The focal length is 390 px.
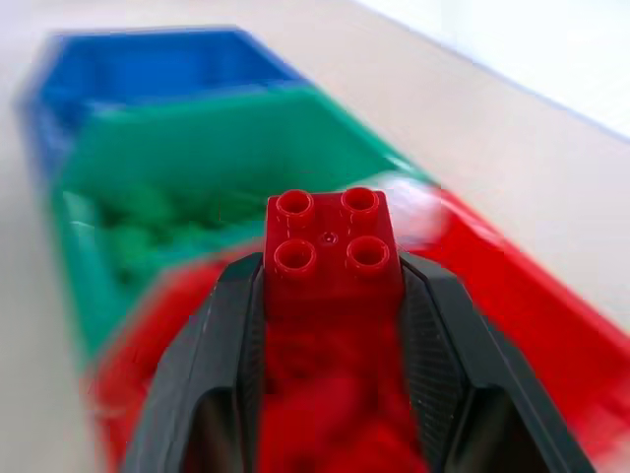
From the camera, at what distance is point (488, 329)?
0.064 meters

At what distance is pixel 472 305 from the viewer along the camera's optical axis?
0.069m

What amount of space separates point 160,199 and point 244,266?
0.553 ft

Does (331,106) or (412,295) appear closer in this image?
(412,295)

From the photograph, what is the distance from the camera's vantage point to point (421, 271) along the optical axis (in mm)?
79

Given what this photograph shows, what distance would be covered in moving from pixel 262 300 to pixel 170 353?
2.2 centimetres

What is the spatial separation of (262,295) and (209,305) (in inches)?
0.51

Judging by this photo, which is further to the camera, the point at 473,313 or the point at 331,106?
the point at 331,106

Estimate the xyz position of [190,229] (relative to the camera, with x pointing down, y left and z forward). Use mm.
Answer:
(-4, 69, 225)

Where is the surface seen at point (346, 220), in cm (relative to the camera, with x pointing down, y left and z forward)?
(-0.4, -0.9, 9.5)

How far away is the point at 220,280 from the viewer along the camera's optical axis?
78mm

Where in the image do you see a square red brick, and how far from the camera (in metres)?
(335, 244), 0.090 metres

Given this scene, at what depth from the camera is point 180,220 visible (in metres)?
0.229

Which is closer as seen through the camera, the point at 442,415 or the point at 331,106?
the point at 442,415

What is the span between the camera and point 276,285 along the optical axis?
0.273 ft

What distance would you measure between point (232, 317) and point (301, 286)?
21mm

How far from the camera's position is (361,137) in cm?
22.1

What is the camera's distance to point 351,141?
0.748 ft
